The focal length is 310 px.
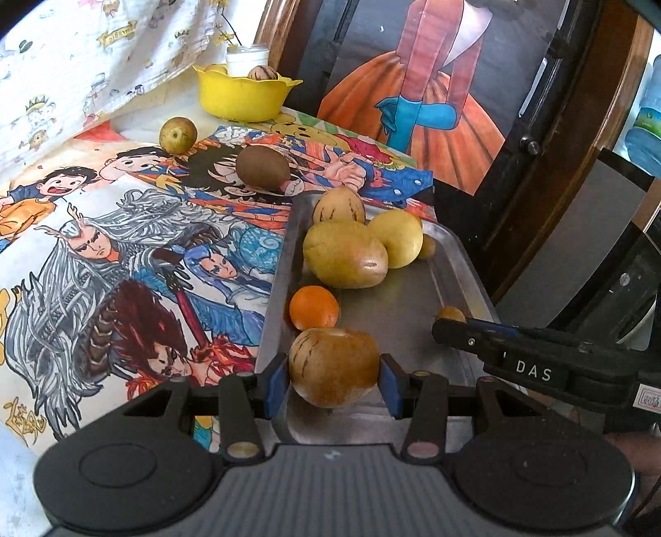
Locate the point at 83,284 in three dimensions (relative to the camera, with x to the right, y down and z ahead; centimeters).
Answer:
(-16.2, -0.2, 15.0)

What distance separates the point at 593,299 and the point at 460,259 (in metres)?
0.477

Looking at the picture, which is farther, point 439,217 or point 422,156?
point 439,217

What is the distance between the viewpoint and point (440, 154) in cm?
87.6

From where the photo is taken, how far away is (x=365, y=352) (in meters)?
0.139

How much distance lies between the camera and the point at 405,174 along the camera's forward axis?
45.4cm

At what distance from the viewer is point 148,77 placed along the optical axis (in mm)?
325

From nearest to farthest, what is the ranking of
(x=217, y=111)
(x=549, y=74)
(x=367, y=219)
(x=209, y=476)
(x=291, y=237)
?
1. (x=209, y=476)
2. (x=291, y=237)
3. (x=367, y=219)
4. (x=217, y=111)
5. (x=549, y=74)

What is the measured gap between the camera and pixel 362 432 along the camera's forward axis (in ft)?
0.520

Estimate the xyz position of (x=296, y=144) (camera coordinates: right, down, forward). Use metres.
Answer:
(-0.059, -0.224, 0.444)

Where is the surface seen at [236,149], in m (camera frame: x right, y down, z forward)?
(-0.144, -0.205, 0.408)

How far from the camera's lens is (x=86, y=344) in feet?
0.412

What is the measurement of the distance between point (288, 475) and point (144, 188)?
0.283 m

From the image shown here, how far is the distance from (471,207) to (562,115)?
0.493 metres

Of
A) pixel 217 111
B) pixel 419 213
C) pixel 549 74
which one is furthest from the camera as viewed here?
pixel 549 74

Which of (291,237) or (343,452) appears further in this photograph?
(291,237)

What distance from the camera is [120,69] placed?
254 millimetres

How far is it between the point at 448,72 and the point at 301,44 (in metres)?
0.439

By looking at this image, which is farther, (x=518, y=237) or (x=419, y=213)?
(x=518, y=237)

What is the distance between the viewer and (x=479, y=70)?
67.3 cm

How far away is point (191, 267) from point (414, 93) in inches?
33.66

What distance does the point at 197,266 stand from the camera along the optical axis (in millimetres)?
211

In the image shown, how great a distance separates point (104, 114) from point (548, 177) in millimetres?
1081
